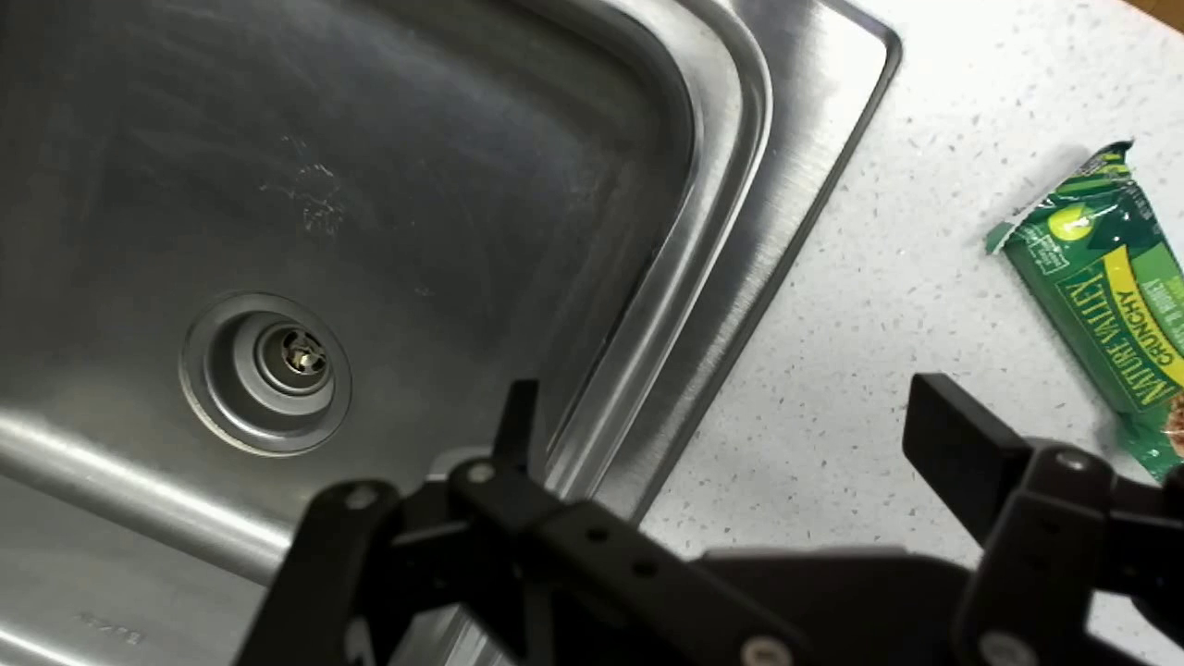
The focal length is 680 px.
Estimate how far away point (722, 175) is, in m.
0.264
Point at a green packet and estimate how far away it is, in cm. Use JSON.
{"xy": [1087, 251], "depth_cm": 24.5}
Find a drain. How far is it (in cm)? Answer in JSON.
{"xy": [265, 368], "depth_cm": 46.9}
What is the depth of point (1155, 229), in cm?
24.1
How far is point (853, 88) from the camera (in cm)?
24.8
